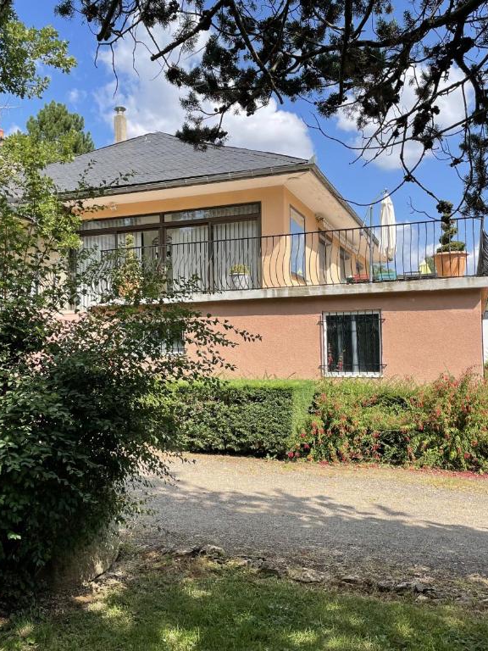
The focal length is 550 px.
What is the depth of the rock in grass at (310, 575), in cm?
428.9
